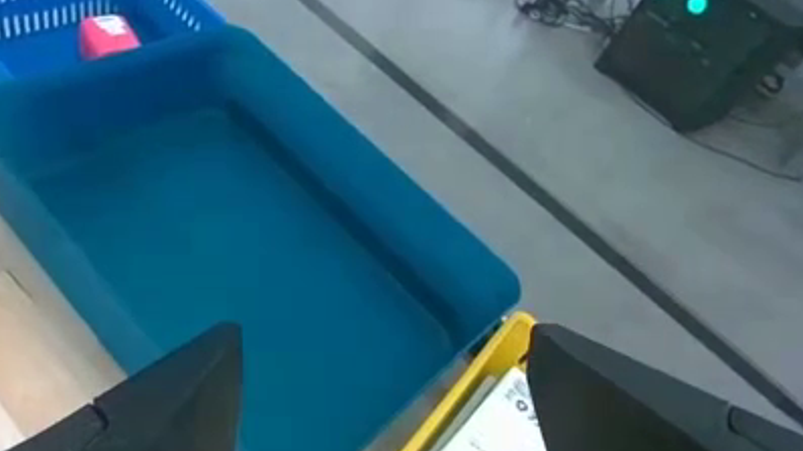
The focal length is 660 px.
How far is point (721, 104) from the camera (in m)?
2.457
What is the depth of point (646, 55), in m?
2.486
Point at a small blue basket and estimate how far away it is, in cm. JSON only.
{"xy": [51, 5], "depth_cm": 44.8}
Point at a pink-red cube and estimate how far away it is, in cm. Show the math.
Location: (104, 37)
Opposite edges: (78, 40), (132, 29)
Apparent span = sqrt((132 - 78)^2 + (40 - 29)^2) = 55 px
Real span: about 3.5 cm
Depth = focal length * real span / apparent span = 660 * 3.5 / 55 = 42.0 cm
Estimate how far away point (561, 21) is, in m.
2.799
